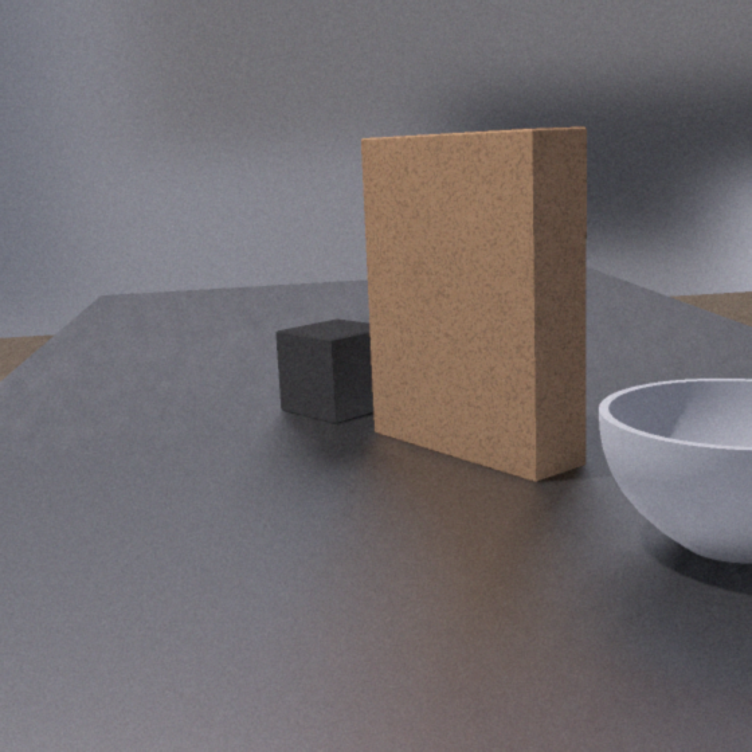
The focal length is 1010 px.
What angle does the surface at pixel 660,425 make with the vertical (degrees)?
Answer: 15
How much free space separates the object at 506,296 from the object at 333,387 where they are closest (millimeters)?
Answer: 29
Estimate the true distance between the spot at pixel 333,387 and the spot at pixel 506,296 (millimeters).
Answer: 141
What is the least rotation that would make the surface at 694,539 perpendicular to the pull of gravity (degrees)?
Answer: 45
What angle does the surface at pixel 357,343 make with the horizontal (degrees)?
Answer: 89
